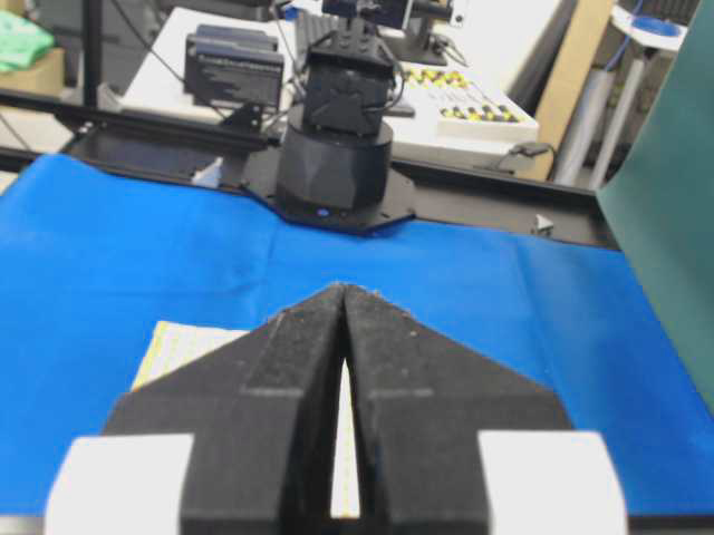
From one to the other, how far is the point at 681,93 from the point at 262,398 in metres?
0.745

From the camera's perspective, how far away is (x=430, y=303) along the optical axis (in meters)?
0.687

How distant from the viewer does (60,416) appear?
0.482m

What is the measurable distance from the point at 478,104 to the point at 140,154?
0.655 m

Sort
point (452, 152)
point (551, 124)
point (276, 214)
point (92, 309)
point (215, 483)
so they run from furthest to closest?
point (551, 124)
point (452, 152)
point (276, 214)
point (92, 309)
point (215, 483)

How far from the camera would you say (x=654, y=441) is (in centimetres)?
57.6

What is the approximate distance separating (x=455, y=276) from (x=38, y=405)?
1.356 feet

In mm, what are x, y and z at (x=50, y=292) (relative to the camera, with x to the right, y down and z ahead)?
(-247, 12, 594)

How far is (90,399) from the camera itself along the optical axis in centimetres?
50.1

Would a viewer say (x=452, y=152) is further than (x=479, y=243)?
Yes

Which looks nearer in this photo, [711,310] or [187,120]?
[711,310]

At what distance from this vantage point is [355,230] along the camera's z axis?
29.86 inches

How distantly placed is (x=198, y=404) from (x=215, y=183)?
2.475ft

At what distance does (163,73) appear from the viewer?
3.757 feet

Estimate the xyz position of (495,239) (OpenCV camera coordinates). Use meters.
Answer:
(0.164, -0.045, 0.830)

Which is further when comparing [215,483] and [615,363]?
[615,363]

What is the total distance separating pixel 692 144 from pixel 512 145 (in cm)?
53.0

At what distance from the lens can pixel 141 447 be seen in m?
0.073

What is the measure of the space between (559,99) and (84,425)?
2124 mm

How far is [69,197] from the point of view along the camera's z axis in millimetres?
728

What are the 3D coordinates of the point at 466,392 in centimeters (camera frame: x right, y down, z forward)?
(1.3, 1.3, 8.4)

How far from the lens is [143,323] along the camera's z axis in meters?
0.582

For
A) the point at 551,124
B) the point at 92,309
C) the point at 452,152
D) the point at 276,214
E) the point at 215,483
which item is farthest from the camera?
the point at 551,124
